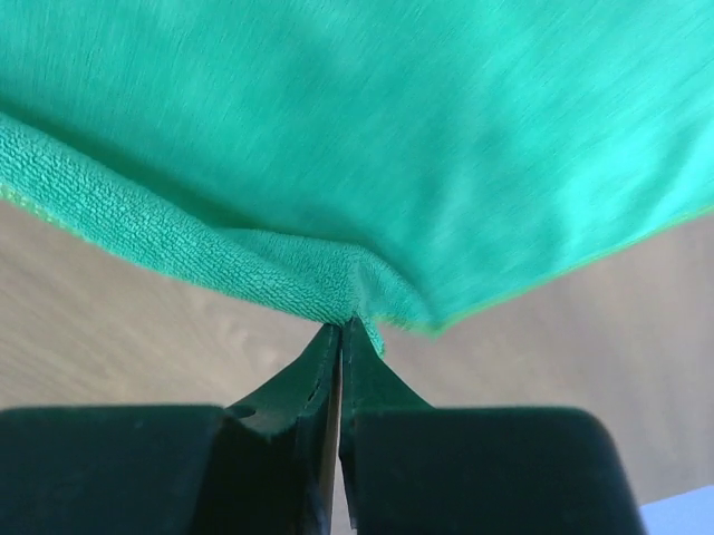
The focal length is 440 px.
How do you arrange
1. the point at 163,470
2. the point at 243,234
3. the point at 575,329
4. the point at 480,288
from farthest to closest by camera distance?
the point at 575,329 > the point at 480,288 > the point at 243,234 > the point at 163,470

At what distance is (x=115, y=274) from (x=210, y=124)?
0.081 m

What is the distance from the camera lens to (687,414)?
278mm

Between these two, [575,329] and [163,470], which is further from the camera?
[575,329]

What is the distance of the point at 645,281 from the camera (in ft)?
0.680

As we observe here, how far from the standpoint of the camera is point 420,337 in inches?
8.61

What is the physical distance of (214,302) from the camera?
0.644 ft

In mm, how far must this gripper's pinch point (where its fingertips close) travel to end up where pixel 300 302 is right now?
17

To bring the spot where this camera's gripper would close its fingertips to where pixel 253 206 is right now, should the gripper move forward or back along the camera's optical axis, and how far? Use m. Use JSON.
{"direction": "forward", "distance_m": 0.020}

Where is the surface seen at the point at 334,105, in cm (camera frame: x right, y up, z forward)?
(-0.9, 5.6, 14.8)

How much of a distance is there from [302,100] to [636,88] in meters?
0.115

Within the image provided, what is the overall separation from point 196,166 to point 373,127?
0.065m

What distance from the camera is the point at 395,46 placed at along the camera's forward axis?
13.9 centimetres

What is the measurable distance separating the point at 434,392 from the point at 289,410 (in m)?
0.186

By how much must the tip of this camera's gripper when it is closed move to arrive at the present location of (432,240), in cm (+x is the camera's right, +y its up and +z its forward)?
(3.5, 3.2, 3.4)

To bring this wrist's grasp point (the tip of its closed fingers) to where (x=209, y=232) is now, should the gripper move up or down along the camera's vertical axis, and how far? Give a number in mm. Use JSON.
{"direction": "up", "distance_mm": 33}

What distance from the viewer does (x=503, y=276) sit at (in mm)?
198

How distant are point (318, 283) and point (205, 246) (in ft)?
0.140

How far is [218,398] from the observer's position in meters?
0.236

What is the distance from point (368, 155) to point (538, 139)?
6.2 cm

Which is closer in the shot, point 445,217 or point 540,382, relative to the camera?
point 445,217

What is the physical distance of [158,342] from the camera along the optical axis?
20.8 cm

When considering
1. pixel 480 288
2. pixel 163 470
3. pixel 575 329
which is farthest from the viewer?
pixel 575 329

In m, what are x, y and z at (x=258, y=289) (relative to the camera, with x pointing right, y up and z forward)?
(-0.036, -0.006, 0.155)

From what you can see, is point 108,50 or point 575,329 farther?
point 575,329

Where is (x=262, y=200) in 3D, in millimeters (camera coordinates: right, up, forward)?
(-37, 27, 168)

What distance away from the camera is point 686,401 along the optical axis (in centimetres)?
27.0
